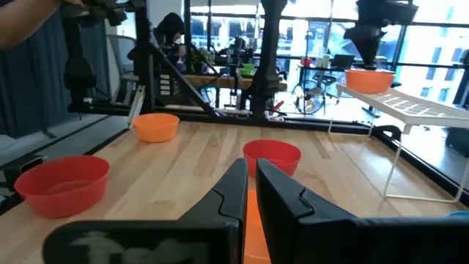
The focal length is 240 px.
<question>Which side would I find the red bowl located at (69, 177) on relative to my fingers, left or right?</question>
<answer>left</answer>
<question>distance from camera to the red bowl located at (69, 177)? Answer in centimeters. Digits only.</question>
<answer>40.6</answer>
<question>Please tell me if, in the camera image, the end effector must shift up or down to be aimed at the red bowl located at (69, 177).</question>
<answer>down</answer>
